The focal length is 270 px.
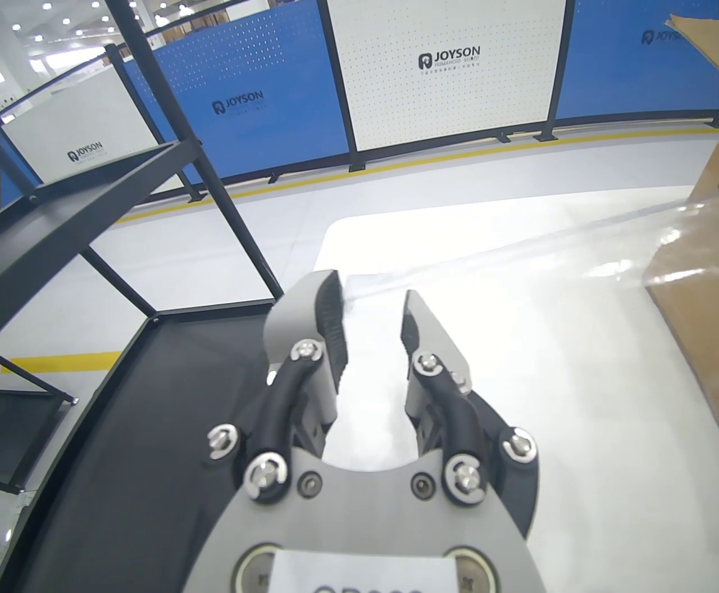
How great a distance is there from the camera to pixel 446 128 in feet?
6.447

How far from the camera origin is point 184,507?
0.365m

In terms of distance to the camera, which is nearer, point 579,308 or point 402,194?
point 579,308

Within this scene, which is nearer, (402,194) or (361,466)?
(361,466)

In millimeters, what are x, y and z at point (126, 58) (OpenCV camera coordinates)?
(-1568, -1557, 1556)

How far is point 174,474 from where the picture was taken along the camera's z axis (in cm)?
40.1

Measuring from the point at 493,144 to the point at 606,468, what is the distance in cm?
240.0

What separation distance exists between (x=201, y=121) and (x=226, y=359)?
2.161 metres

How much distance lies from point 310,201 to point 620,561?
2011mm

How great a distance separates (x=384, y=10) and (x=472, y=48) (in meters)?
0.597

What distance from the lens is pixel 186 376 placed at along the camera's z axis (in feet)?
1.732

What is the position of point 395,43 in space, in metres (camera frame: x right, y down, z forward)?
(0.178, -1.592, 1.598)

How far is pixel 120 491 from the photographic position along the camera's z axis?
394 mm

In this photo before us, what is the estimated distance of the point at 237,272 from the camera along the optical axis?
143.2 centimetres

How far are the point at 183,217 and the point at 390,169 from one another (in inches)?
65.56

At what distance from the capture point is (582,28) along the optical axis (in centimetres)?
147.4

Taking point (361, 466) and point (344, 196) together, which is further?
point (344, 196)

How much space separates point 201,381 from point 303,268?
89.5cm

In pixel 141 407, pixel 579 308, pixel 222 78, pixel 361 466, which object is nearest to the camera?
pixel 361 466

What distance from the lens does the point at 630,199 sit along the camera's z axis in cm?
32.2

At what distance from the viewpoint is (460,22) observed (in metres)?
1.513

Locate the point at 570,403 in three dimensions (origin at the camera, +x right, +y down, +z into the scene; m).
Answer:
(0.144, 0.075, 0.182)

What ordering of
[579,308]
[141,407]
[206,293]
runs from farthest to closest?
[206,293] → [141,407] → [579,308]
